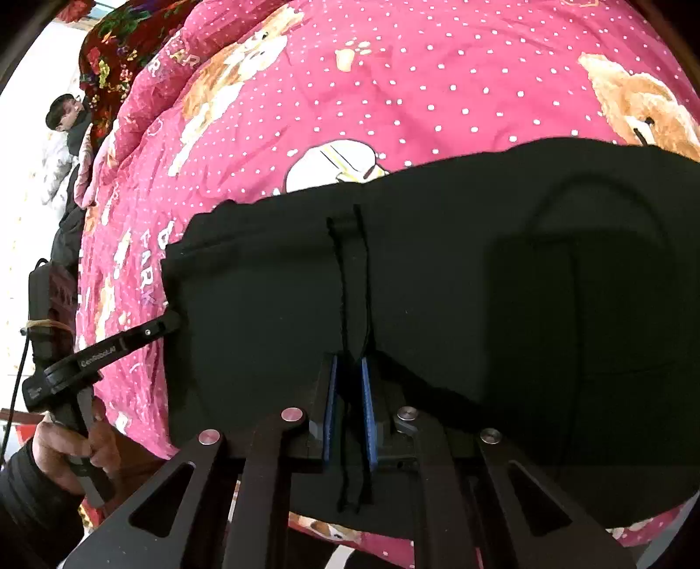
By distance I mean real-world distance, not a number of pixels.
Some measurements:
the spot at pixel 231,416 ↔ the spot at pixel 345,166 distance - 7.2 inches
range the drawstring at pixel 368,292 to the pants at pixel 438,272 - 1.3 inches
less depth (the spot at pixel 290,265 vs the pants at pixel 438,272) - the pants at pixel 438,272
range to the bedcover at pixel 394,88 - 5.2 inches
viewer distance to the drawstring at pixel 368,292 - 4.9 inches
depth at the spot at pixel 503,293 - 3.7 inches
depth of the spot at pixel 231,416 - 6.5 inches
